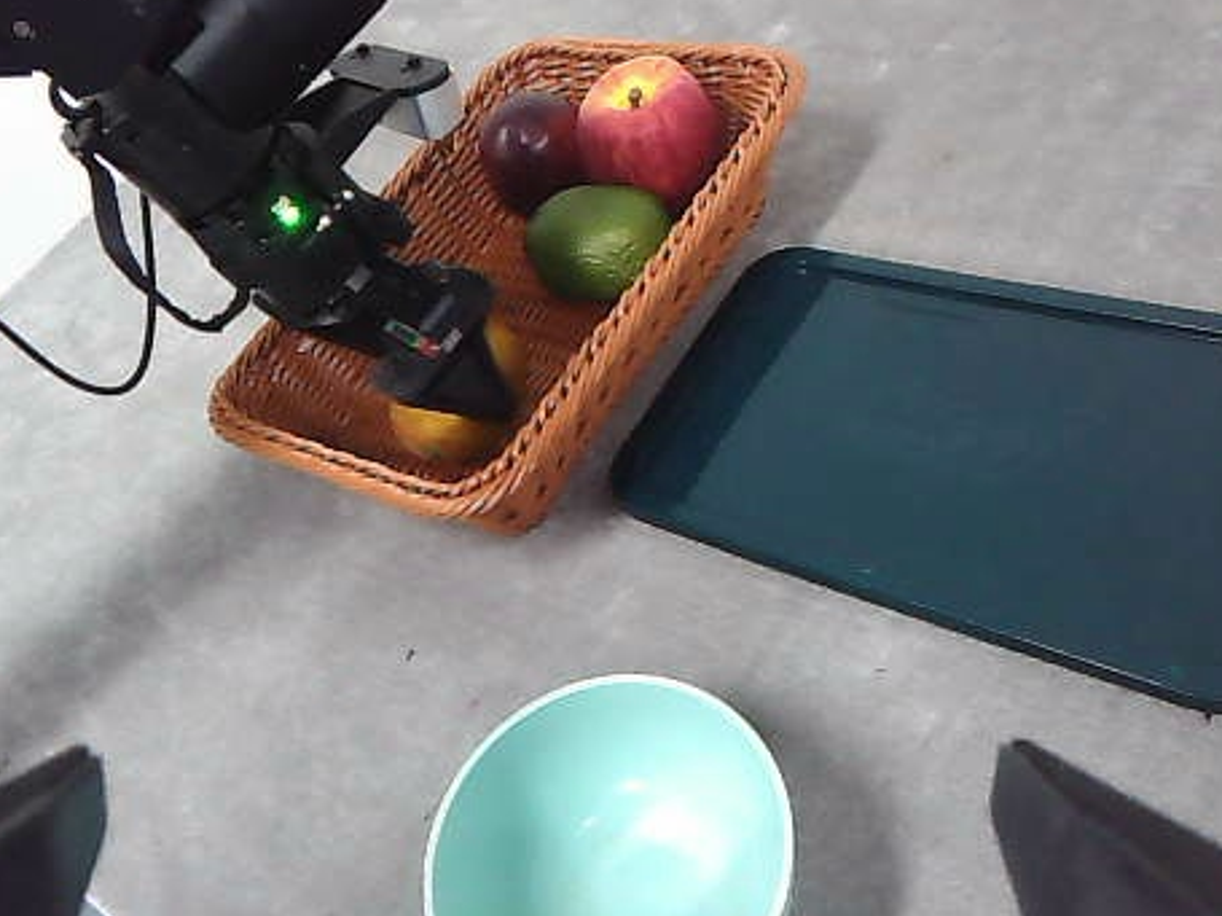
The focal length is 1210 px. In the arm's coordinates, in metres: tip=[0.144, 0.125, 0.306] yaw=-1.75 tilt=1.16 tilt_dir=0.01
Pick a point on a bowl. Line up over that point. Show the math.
Bowl: at (608, 866)
Going straight down, the gripper lands: below the image
Gap right in the image ~ -0.092 m
Gap up in the image ~ 0.131 m
Image right, in the arm's axes = (cos(yaw), sin(yaw)) = (cos(-1.75), sin(-1.75)) = (-0.178, -0.984)
Image up, in the arm's axes = (-sin(yaw), cos(yaw)) = (0.984, -0.178)
Move = gap right * image right + gap up * image up = -0.092 * (-0.178, -0.984) + 0.131 * (0.984, -0.178) = (0.145, 0.067) m
New position = tip + move = (0.144, 0.125) + (0.145, 0.067) = (0.289, 0.192) m
Length of the move = sqrt(0.145**2 + 0.067**2) = 0.160 m
Lined up to begin with (within 0.02 m)? 0.160 >= 0.02, so no
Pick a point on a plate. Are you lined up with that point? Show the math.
Plate: at (984, 455)
Going straight down, the gripper lands: below the image
Gap right in the image ~ 0.070 m
Gap up in the image ~ 0.272 m
Image right, in the arm's axes = (cos(yaw), sin(yaw)) = (cos(-1.75), sin(-1.75)) = (-0.178, -0.984)
Image up, in the arm's axes = (-sin(yaw), cos(yaw)) = (0.984, -0.178)
Move = gap right * image right + gap up * image up = 0.070 * (-0.178, -0.984) + 0.272 * (0.984, -0.178) = (0.255, -0.117) m
New position = tip + move = (0.144, 0.125) + (0.255, -0.117) = (0.399, 0.008) m
Length of the move = sqrt(0.255**2 + (-0.117)**2) = 0.281 m
Lined up (within 0.02 m)? 0.281 >= 0.02, so no
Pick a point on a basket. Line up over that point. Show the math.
Basket: at (554, 425)
Going straight down, the gripper lands: below the image
Gap right in the image ~ -0.085 m
Gap up in the image ~ 0.286 m
Image right, in the arm's axes = (cos(yaw), sin(yaw)) = (cos(-1.75), sin(-1.75)) = (-0.178, -0.984)
Image up, in the arm's axes = (-sin(yaw), cos(yaw)) = (0.984, -0.178)
Move = gap right * image right + gap up * image up = -0.085 * (-0.178, -0.984) + 0.286 * (0.984, -0.178) = (0.297, 0.033) m
New position = tip + move = (0.144, 0.125) + (0.297, 0.033) = (0.441, 0.158) m
Length of the move = sqrt(0.297**2 + 0.033**2) = 0.299 m
Lined up to begin with (within 0.02 m)? 0.299 >= 0.02, so no
